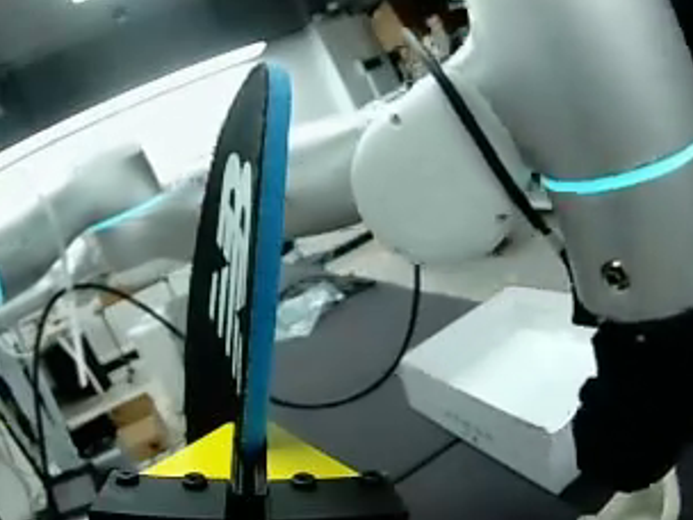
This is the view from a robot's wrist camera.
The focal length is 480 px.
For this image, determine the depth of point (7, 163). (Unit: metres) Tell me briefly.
Roughly 3.9 m.
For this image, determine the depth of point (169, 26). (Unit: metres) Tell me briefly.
4.5 m.
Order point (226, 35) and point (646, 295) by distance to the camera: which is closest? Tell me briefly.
Point (646, 295) is nearer the lens.
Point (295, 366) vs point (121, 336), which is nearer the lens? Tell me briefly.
Going with point (295, 366).
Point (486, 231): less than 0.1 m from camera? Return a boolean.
false
